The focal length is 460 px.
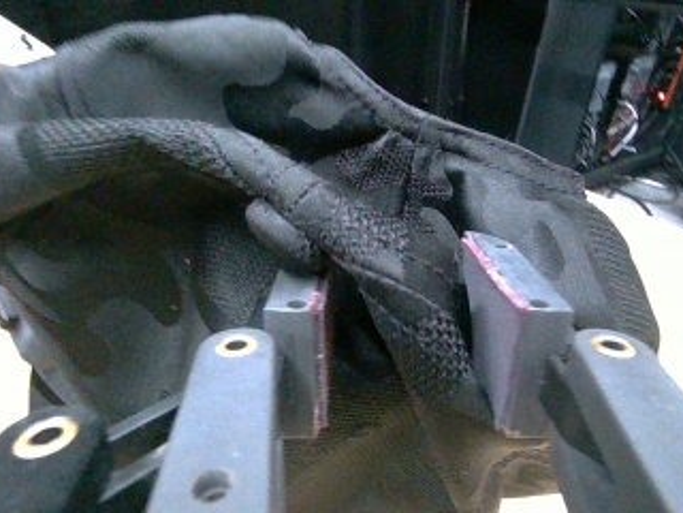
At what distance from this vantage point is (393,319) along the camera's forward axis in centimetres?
8.5

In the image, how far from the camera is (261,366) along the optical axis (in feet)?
0.218

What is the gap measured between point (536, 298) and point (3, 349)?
39.2cm

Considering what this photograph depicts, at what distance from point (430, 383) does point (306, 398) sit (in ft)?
0.076

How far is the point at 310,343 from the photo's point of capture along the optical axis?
76 mm

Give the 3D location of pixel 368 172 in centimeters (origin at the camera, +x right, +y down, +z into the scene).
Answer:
(0.7, -2.1, 11.6)

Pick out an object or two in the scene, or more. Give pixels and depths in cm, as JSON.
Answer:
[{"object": "cap", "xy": [229, 161], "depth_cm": 9.2}]

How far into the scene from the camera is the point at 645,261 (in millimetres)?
379

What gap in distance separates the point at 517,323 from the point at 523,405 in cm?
1.5

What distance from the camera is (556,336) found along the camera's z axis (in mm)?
72

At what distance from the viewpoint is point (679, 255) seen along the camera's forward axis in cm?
38.4

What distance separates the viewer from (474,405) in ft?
0.274

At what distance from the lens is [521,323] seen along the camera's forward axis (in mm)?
72

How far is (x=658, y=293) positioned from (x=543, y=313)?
35.3 cm

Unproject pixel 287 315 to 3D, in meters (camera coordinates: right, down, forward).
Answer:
(-0.009, 0.010, 0.075)
